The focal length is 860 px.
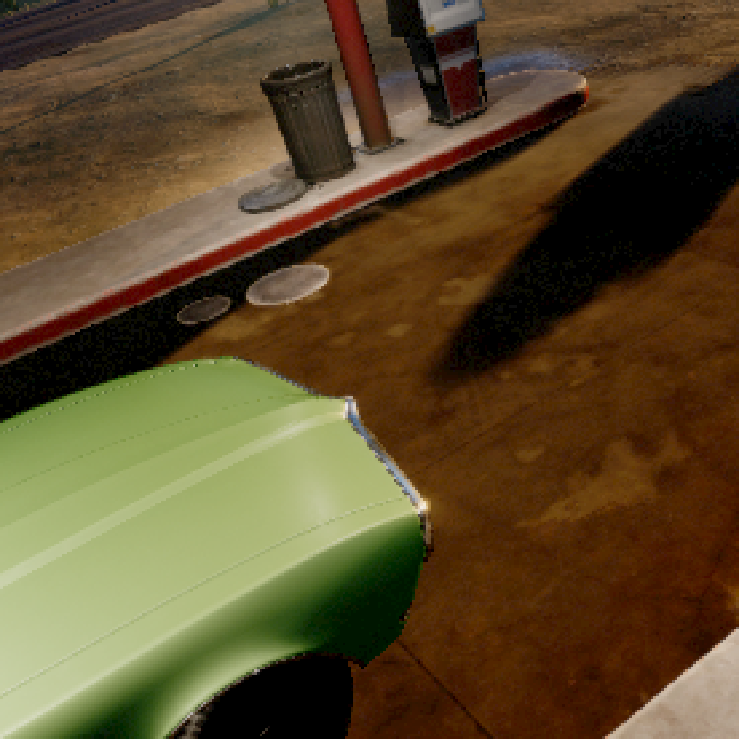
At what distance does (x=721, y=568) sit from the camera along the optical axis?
3372mm

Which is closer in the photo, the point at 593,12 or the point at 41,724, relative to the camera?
the point at 41,724

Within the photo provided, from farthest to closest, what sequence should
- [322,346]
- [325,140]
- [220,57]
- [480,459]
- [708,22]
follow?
[220,57] → [708,22] → [325,140] → [322,346] → [480,459]

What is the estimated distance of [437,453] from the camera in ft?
15.3

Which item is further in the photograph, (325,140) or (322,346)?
(325,140)

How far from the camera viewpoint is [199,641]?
8.57 ft

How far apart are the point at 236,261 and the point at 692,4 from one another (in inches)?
295

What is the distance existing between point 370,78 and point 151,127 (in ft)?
14.6

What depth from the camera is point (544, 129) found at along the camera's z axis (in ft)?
29.1

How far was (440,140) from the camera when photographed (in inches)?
342

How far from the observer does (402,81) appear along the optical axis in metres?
11.6

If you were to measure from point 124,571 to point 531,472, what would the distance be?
2155mm

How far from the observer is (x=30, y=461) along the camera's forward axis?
3675mm

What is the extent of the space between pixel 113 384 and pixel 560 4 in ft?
36.3

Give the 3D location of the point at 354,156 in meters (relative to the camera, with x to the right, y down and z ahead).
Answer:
(-0.07, -2.03, 8.90)

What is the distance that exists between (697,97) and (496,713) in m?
7.39

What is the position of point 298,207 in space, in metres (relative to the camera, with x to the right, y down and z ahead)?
(-0.56, -1.37, 8.03)

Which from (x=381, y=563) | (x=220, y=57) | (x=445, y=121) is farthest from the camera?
(x=220, y=57)

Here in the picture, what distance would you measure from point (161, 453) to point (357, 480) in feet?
2.62

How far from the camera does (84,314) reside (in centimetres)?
740

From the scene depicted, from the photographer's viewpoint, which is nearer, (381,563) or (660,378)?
(381,563)

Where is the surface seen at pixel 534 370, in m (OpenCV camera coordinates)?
(1.00, 0.02, 5.11)

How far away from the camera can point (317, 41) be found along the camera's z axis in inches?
553
